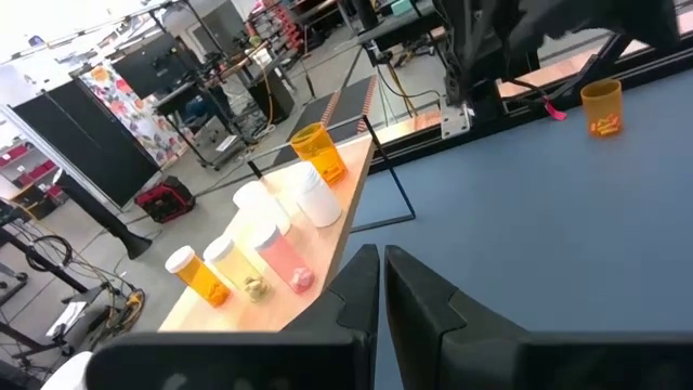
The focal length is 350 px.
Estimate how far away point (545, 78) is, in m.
0.64
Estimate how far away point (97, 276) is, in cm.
291.0
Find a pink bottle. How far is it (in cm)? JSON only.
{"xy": [275, 249], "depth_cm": 27.1}
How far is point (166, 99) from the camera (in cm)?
350.4
